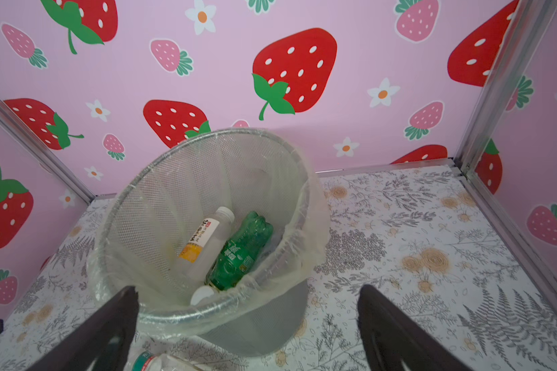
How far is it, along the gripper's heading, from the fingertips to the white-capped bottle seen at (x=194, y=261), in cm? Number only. 20.6
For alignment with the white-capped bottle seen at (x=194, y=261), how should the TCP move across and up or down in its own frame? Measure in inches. 3.5 to the left, 7.8 down
